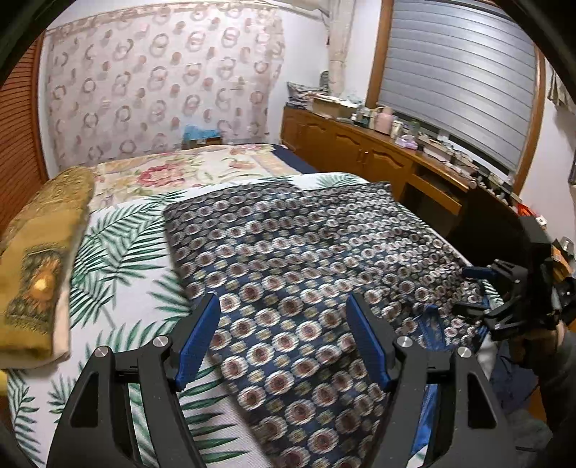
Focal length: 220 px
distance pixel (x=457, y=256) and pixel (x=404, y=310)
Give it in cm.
Roughly 18.4 centimetres.
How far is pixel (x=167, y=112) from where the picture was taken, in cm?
Close to 146.3 centimetres.
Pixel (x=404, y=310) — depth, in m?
I'd estimate 0.198 metres.
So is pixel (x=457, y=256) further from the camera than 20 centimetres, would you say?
yes
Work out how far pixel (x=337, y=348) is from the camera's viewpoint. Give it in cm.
The depth is 15.8 centimetres.
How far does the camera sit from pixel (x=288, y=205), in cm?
28.7 centimetres.
